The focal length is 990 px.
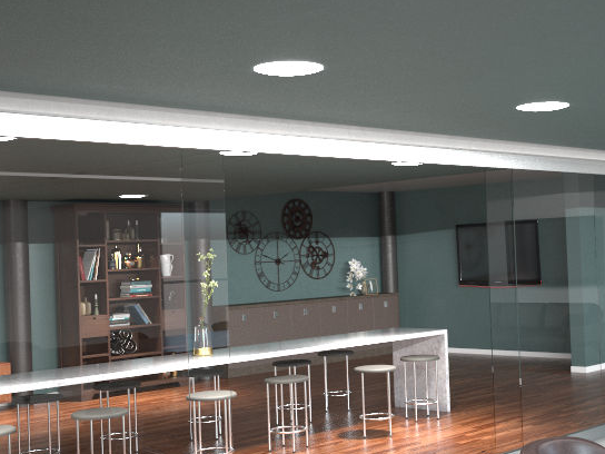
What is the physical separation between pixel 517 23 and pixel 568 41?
1.13 ft

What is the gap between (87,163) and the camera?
4211 mm

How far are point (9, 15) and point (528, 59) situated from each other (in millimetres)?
1729

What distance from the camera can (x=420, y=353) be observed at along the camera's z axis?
851cm

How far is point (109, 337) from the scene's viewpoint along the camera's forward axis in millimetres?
4239

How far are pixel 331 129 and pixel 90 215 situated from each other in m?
1.39

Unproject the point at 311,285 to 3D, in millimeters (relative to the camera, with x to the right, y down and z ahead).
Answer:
(130, 765, 12954)

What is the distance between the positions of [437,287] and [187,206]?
909cm

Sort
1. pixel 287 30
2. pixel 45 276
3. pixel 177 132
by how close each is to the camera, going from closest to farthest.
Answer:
1. pixel 287 30
2. pixel 45 276
3. pixel 177 132

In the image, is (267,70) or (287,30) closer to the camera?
(287,30)

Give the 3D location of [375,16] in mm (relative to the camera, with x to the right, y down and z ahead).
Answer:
(205, -590, 2762)

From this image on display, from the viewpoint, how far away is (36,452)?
4.00 m

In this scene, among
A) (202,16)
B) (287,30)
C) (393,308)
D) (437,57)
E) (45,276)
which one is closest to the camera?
(202,16)

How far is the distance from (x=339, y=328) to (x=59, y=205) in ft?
28.9

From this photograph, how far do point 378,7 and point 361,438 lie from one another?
511 centimetres

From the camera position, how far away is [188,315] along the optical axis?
4524mm

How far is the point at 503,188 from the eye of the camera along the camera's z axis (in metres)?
6.17

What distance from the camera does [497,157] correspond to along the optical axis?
6.10 m

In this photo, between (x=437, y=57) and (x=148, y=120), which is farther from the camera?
(x=148, y=120)

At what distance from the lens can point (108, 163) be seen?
4278mm

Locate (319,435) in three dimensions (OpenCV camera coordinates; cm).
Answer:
(13, 159, 752)

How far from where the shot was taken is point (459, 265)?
12871 mm
